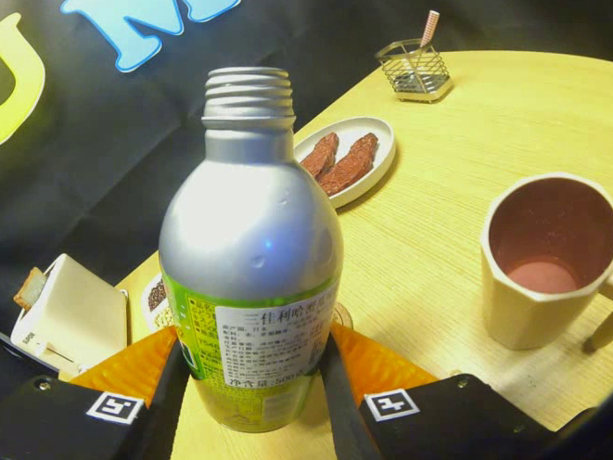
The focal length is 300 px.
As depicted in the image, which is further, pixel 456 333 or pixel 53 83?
pixel 53 83

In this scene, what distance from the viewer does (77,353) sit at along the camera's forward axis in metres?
0.275

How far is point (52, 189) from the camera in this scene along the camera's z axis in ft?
1.511

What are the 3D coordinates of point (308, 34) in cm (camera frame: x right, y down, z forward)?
(2.7, -53.7, 59.4)

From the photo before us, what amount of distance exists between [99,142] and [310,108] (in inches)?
19.28

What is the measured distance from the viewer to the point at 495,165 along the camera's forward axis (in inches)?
11.58

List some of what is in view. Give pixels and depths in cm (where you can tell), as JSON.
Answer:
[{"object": "white toaster", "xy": [71, 314], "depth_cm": 29.2}, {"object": "silver aluminium bottle", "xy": [250, 231], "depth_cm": 7.9}, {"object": "white oval plate", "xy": [379, 162], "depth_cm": 36.2}, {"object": "wire basket", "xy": [416, 72]}, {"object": "wooden table", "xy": [460, 166], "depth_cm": 32.4}, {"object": "cream cup", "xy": [545, 269]}]

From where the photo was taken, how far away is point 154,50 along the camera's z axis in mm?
458

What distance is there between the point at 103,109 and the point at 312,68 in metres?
0.492

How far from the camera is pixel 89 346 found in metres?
0.290

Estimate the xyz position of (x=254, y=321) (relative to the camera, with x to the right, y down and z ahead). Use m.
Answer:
(-0.014, 0.031, 0.086)

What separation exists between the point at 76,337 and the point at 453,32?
118.8cm

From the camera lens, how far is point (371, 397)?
0.259 ft

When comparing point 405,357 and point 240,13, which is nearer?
point 405,357

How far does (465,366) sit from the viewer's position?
183 millimetres

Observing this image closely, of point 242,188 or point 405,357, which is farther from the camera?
point 405,357

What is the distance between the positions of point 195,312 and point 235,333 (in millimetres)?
15

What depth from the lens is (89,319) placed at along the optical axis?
320 mm
